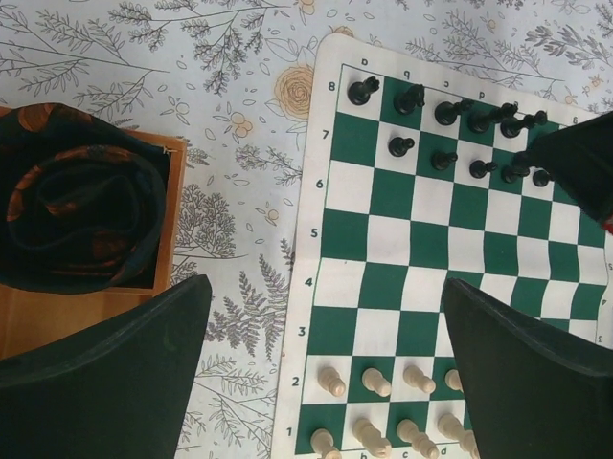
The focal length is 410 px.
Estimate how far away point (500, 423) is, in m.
0.10
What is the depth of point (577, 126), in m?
0.24
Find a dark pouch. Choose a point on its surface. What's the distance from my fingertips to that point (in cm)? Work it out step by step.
Where the fingertips would meet: pixel (328, 285), depth: about 14.9 cm
Dark pouch: pixel (51, 196), depth: about 20.3 cm
Ahead = object depth - fingertip depth = 20.3 - 14.9 = 5.4 cm
Right of the fingertips: about -13.9 cm
Down from the fingertips: about -3.7 cm
Straight-line distance = sqrt(ahead^2 + right^2 + down^2) = sqrt(5.4^2 + (-13.9)^2 + (-3.7)^2) = 15.4 cm
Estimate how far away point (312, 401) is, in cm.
30.7
